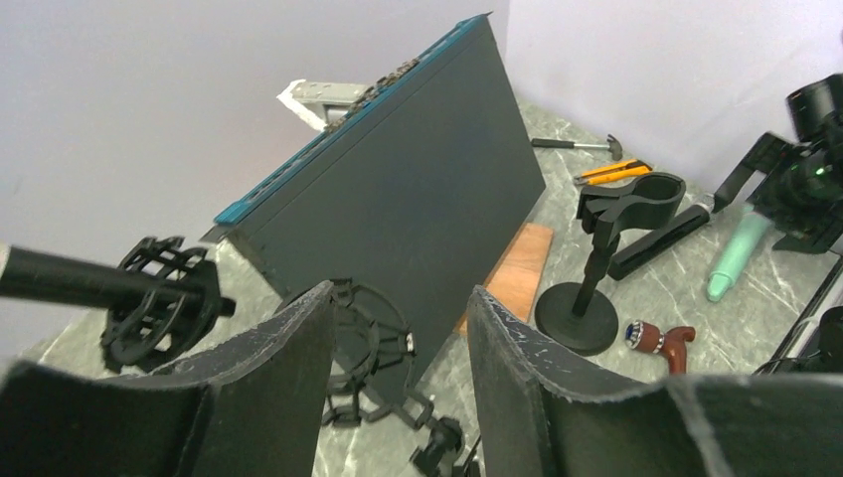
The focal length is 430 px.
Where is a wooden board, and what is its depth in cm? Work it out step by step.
Pixel: (510, 283)
Edges: (498, 262), (541, 276)
Size in pixels = sqrt((541 - 498)^2 + (276 - 262)^2) = 45 px
Physical size ≈ 6.5 cm
Depth = focal length * physical size / size in pixels = 430 * 6.5 / 45 = 62.1 cm
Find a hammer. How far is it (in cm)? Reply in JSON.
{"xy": [612, 144], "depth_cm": 80.7}
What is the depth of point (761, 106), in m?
0.636
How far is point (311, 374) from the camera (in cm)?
11.4
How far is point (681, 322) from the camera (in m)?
0.578
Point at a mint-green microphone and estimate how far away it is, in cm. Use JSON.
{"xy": [733, 262], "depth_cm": 60.2}
